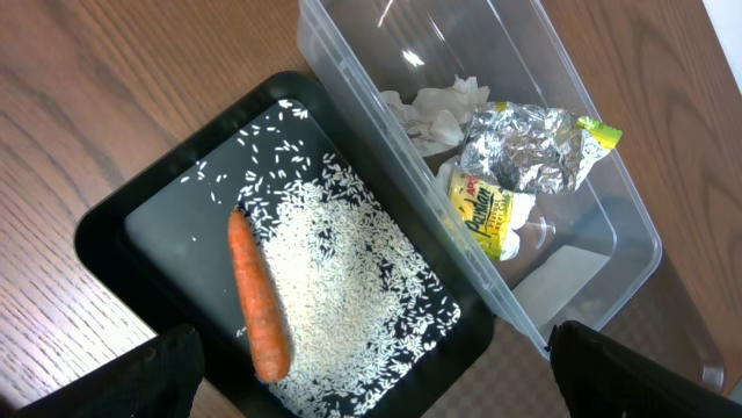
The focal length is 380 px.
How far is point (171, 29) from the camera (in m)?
0.268
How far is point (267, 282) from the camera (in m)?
0.281
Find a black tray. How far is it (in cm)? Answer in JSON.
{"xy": [117, 243], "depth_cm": 26.3}
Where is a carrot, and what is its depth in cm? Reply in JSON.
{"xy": [259, 300], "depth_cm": 27.3}
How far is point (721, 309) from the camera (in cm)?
46.1
